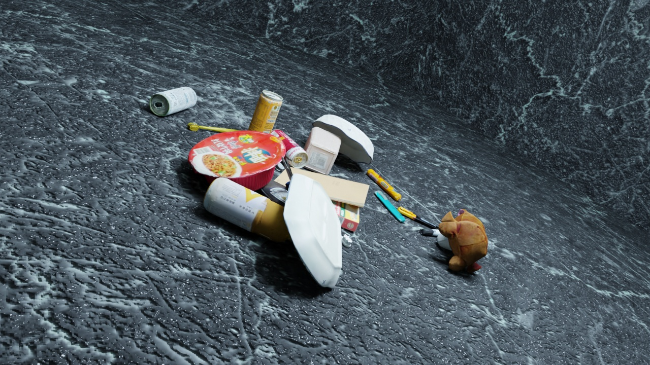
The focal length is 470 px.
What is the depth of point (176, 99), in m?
1.164
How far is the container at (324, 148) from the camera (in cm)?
125.2
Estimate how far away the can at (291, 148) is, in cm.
121.5
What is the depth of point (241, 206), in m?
0.798
